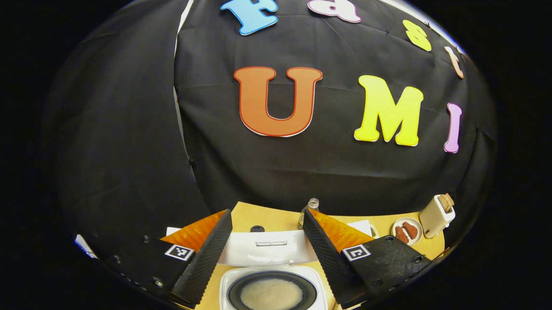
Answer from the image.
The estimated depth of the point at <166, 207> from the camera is 51.1 cm.
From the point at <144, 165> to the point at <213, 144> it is 30.7 cm.
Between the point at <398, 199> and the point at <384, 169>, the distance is 27.3 cm.
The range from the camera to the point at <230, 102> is 52.6 cm.
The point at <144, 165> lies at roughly 41.6 cm from the camera.
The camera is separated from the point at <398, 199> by 57.8 cm.
